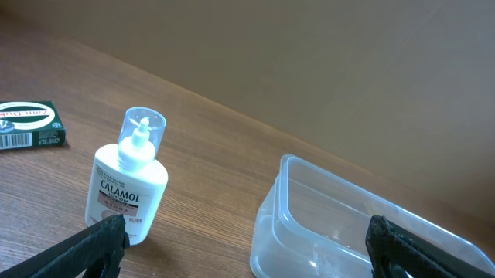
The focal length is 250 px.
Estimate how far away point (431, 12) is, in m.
0.50
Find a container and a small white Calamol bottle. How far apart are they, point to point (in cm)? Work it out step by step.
Container: pixel (317, 211), depth ≈ 36.7 cm
Small white Calamol bottle: pixel (129, 176), depth ≈ 19.3 cm
Difference in the image plane ≈ 20.7 cm
Depth difference = 36.7 − 19.3 = 17.4 cm
Total distance = √(difference in the image plane² + depth difference²) = √(20.7² + 17.4²) = 27.0 cm
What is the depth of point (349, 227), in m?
0.37
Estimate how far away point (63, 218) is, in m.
0.24
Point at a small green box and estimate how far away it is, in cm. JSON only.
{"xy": [32, 127], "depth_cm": 27.6}
